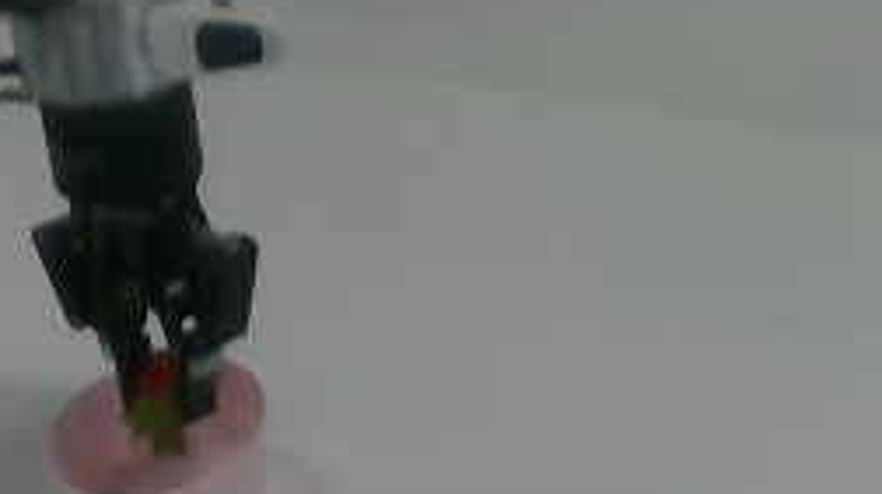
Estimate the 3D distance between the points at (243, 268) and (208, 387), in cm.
7.3
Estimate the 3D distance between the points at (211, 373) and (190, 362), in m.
0.013
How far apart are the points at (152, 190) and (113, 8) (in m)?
0.093
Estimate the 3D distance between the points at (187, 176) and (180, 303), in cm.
6.6
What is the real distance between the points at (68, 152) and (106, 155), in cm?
2.1
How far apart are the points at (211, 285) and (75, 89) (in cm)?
11.6
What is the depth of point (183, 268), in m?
1.065
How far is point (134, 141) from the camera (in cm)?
102.7
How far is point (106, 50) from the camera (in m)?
1.005
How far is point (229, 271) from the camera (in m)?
1.041
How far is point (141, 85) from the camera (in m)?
1.029
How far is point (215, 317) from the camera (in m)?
1.048
